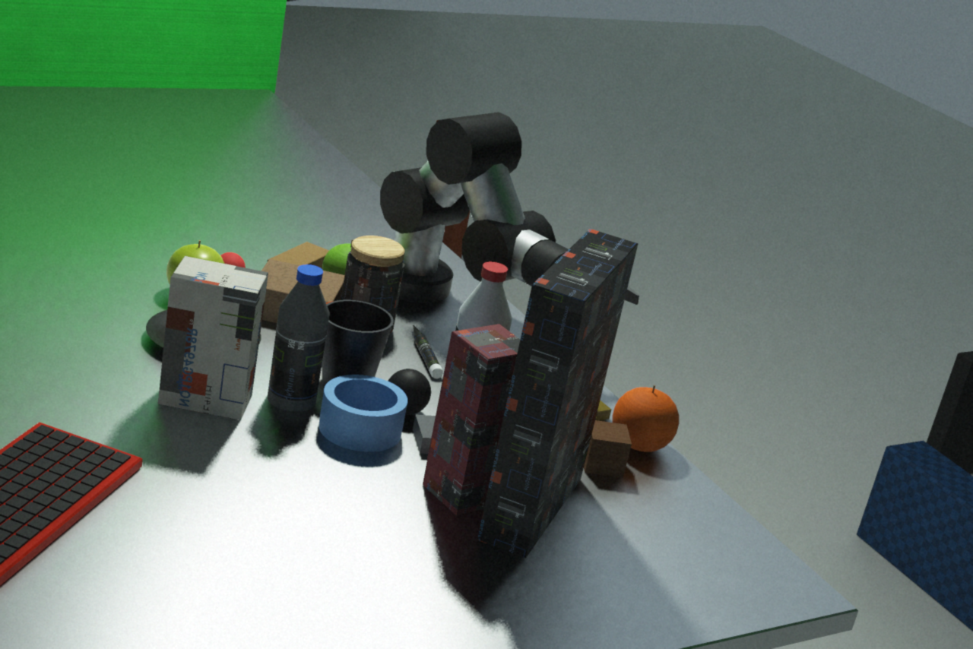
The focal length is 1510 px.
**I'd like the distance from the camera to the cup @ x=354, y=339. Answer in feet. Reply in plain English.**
Seen from the camera, the cup @ x=354, y=339 lies at a depth of 6.0 ft.

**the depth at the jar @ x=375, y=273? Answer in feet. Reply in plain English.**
Looking through the camera, the jar @ x=375, y=273 is about 6.5 ft away.

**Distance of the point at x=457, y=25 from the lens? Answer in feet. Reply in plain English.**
Measured from the camera, the point at x=457, y=25 is 22.4 ft away.

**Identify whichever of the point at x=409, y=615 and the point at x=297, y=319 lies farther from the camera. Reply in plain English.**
Given the point at x=409, y=615 and the point at x=297, y=319, the farther one from the lens is the point at x=297, y=319.

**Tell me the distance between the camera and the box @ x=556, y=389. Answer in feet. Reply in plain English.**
The range from the camera to the box @ x=556, y=389 is 5.0 ft.

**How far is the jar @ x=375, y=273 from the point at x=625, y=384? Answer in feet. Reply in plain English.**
The jar @ x=375, y=273 and the point at x=625, y=384 sit about 6.3 ft from each other.

